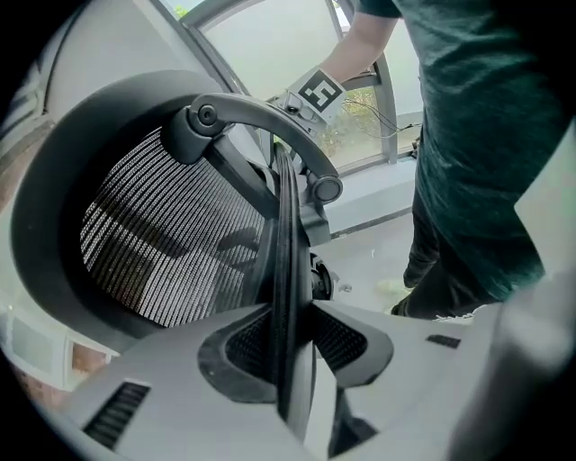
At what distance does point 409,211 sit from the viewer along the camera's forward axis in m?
0.929

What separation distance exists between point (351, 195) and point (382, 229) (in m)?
0.485

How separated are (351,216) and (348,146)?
1.932 ft

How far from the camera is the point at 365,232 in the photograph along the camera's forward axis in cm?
118.8

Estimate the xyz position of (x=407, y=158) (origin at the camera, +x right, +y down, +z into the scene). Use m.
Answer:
(0.975, -0.602, 0.828)

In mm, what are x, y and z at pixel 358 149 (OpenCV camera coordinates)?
(578, -682, 958)

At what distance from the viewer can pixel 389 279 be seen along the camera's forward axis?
88.2cm

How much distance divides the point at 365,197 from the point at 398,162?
44.7 centimetres

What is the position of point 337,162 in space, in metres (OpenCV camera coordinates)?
(0.426, -0.597, 1.075)

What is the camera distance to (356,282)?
3.345 feet

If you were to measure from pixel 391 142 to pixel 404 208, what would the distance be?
0.536m

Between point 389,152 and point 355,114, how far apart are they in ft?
1.258

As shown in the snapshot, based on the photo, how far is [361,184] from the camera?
95.4cm

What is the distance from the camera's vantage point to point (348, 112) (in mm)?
753

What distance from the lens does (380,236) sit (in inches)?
42.84

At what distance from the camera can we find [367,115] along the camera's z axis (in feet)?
2.401

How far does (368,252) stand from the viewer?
1090 mm
